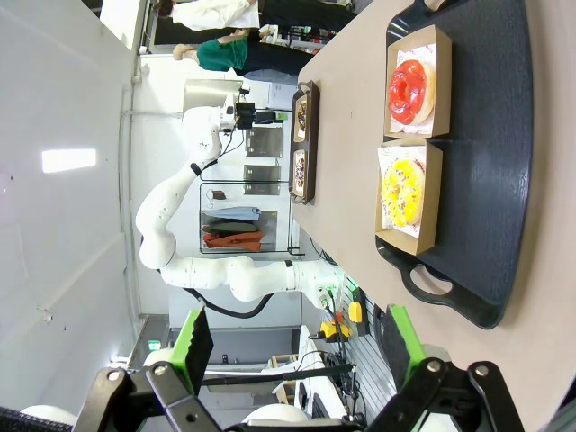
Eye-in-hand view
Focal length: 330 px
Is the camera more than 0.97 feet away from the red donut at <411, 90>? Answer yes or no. yes
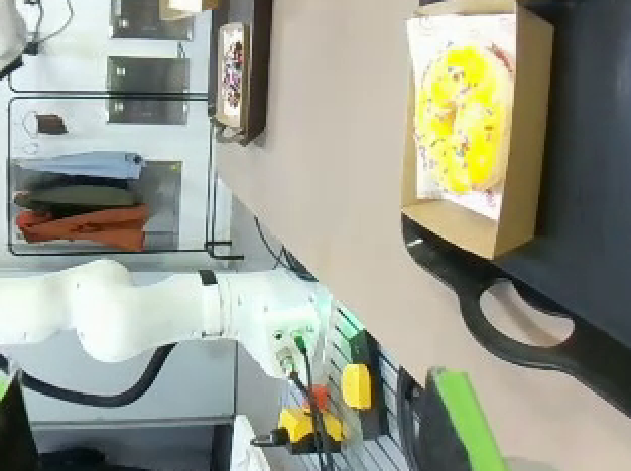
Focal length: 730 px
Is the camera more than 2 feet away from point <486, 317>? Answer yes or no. no
